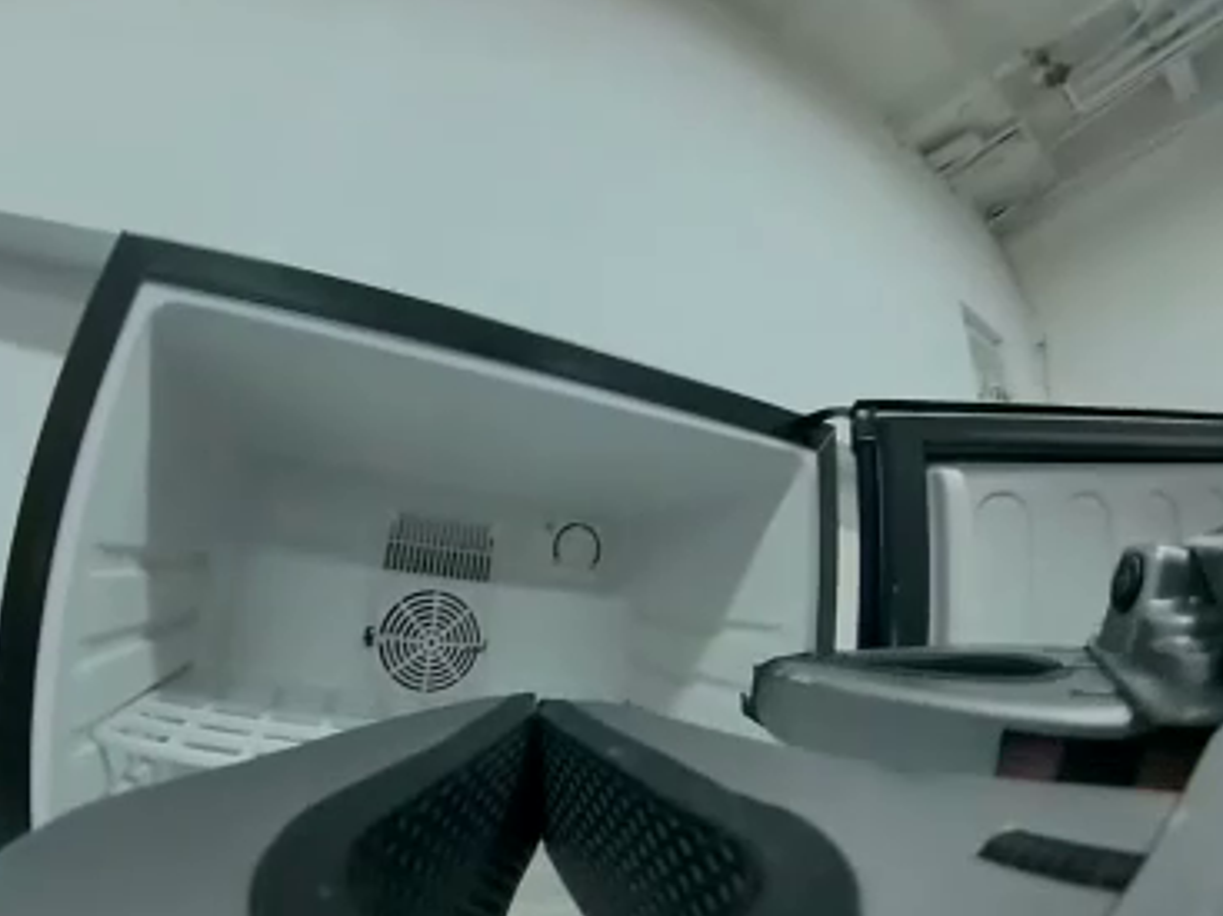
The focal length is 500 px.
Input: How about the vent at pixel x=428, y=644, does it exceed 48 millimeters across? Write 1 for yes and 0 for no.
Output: 1
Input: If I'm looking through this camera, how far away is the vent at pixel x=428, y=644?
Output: around 37.3 centimeters
